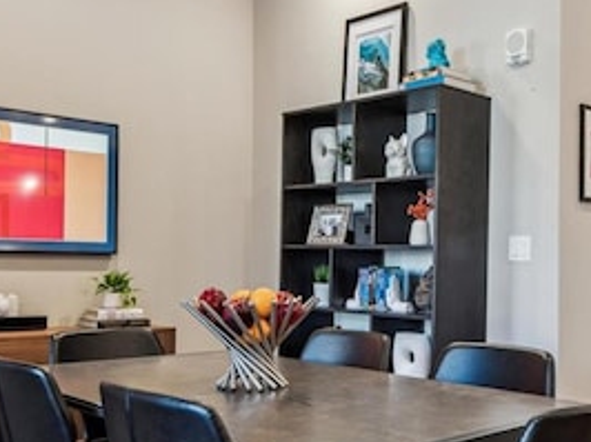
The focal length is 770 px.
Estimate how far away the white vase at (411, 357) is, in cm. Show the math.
Edges: (411, 331), (411, 377)
True size: about 21.9 cm
Size in the image = 377 - 331 = 46 px
Distance = focal length * true size / size in the image = 770 * 21.9 / 46 = 366.6 cm
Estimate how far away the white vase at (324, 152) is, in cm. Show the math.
Edges: (323, 126), (325, 183)
True size: about 30.9 cm
Size in the image = sqrt((325 - 323)^2 + (183 - 126)^2) = 57 px
Distance = focal length * true size / size in the image = 770 * 30.9 / 57 = 417.4 cm
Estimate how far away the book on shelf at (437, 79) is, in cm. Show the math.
Edges: (403, 80), (481, 84)
True size: about 35.8 cm
Size in the image = sqrt((481 - 403)^2 + (84 - 80)^2) = 78 px
Distance = focal length * true size / size in the image = 770 * 35.8 / 78 = 353.4 cm
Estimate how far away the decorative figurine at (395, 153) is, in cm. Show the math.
Edges: (395, 135), (398, 177)
True size: about 21.0 cm
Size in the image = sqrt((398 - 395)^2 + (177 - 135)^2) = 42 px
Distance = focal length * true size / size in the image = 770 * 21.0 / 42 = 385.0 cm
